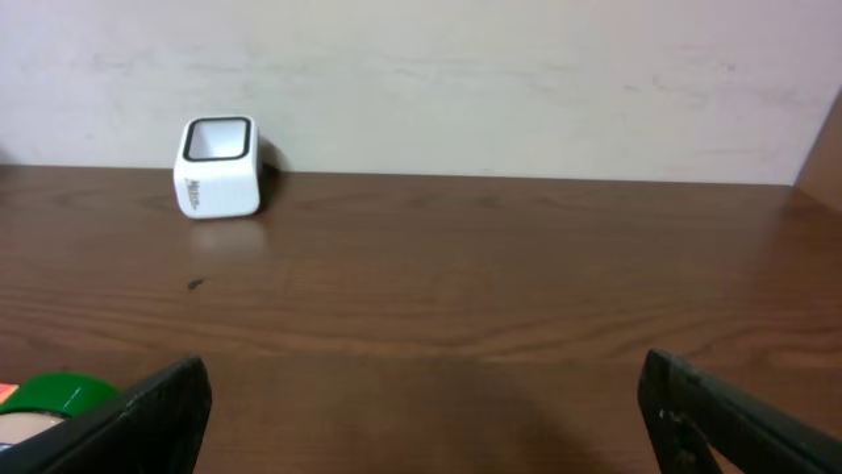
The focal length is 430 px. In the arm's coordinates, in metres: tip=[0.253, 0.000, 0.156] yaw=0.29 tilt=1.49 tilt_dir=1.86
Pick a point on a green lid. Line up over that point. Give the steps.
Green lid: at (62, 393)
Spot straight below the gripper: below the image
Gap right in the image ≈ -0.176 m
Gap up in the image ≈ 0.078 m
Image right, in the arm's axes = (cos(yaw), sin(yaw)) = (cos(0.29), sin(0.29)) = (0.958, 0.286)
Image up, in the arm's axes = (-sin(yaw), cos(yaw)) = (-0.286, 0.958)
Move = gap right × image right + gap up × image up = -0.176 × (0.958, 0.286) + 0.078 × (-0.286, 0.958) = (-0.191, 0.024) m
New position = tip + move = (0.253, 0.000) + (-0.191, 0.024) = (0.062, 0.024) m
Distance to move = √((-0.191)² + 0.024²) = 0.193 m
Lined up already (within 0.02 m)? 0.193 ≥ 0.02, so no
